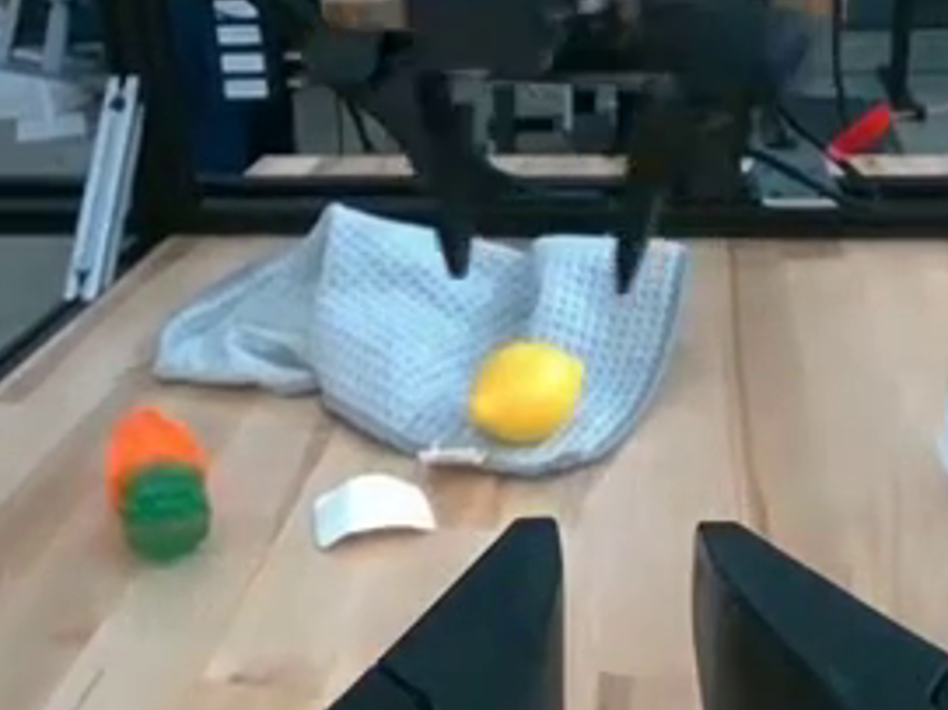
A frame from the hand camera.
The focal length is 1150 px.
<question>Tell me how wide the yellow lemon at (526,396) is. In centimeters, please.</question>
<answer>4.5 centimeters</answer>
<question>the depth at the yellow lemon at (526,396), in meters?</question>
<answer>0.484 meters</answer>
